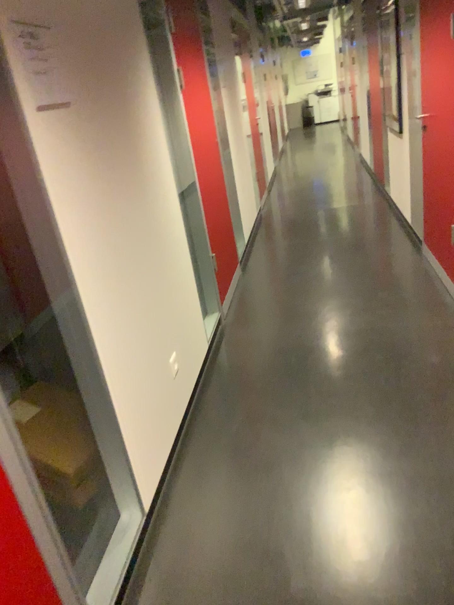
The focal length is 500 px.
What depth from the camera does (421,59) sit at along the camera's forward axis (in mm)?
3252

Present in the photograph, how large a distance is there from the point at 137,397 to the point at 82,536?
56cm

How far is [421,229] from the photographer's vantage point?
3904 mm

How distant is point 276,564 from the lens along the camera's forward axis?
1.64 m

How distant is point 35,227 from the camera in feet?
4.66

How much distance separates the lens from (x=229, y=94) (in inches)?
186

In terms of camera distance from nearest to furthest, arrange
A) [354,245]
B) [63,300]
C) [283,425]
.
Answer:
[63,300] → [283,425] → [354,245]

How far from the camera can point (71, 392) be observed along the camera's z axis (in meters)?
2.39

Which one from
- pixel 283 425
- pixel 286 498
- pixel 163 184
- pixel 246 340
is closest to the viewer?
pixel 286 498

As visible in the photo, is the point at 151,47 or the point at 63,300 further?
the point at 151,47

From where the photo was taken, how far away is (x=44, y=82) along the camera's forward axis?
142 cm

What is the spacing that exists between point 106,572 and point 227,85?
4.17 meters

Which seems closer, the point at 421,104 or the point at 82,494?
the point at 82,494

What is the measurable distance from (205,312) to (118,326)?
1482 millimetres

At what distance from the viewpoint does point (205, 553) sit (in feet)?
5.68

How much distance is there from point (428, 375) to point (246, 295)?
1.62m

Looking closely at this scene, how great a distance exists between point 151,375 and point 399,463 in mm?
1042

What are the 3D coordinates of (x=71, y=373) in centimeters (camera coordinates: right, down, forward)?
(-63, 32, 206)

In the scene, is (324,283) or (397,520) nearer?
(397,520)

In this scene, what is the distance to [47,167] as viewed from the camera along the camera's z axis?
54.8 inches

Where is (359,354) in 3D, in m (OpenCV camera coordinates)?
(0.73, 0.32, 2.75)

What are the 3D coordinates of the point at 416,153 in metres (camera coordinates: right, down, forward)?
(1.47, -1.10, 3.87)

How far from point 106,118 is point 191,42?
1975 millimetres
